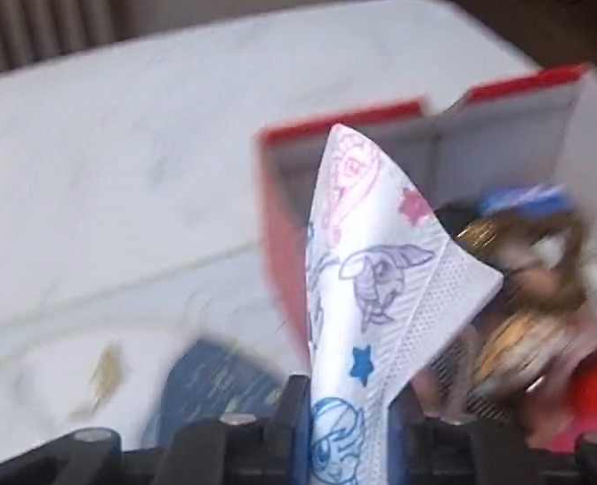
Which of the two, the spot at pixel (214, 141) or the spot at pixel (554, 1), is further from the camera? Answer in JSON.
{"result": "spot at pixel (554, 1)"}

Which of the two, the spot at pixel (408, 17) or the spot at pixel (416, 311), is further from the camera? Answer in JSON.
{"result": "spot at pixel (408, 17)"}

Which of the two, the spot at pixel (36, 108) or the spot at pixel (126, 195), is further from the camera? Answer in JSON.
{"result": "spot at pixel (36, 108)"}

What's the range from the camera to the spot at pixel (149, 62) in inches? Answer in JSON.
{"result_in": 22.5}

